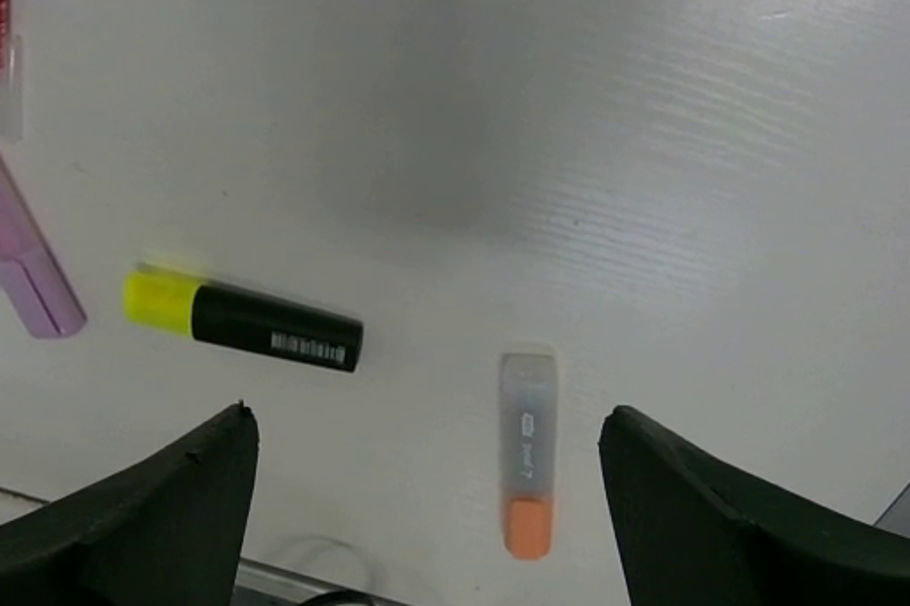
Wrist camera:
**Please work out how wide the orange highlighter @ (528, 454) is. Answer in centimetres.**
2.6 cm

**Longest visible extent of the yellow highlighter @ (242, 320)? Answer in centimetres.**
10.7 cm

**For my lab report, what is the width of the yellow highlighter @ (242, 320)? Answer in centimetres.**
2.7 cm

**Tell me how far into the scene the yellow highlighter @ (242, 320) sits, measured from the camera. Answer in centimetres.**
30.3 cm

